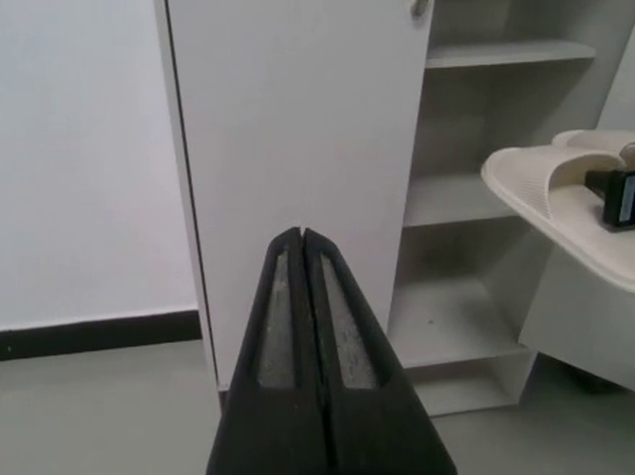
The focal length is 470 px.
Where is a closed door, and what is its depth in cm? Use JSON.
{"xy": [294, 130], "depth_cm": 42.6}
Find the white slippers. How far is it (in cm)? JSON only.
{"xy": [583, 195], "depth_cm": 35.1}
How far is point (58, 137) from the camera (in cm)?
63.5
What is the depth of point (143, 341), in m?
0.809
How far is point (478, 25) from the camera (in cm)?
63.1
